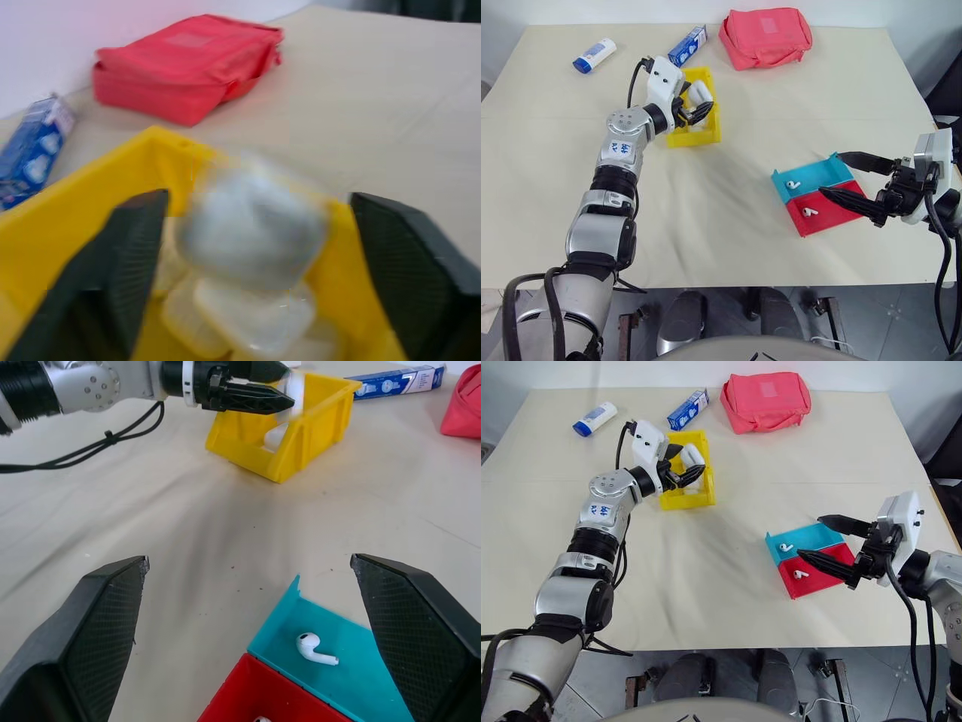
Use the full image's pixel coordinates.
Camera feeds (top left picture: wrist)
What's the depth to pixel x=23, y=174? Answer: Roughly 31.9 centimetres from the viewpoint.
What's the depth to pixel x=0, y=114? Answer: Roughly 45.5 centimetres from the viewpoint.
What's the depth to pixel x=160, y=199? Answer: Roughly 9.2 centimetres from the viewpoint.
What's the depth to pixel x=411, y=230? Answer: Roughly 6.9 centimetres from the viewpoint.
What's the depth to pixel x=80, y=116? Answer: Roughly 46.4 centimetres from the viewpoint.
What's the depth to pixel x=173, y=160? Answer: Roughly 20.2 centimetres from the viewpoint.
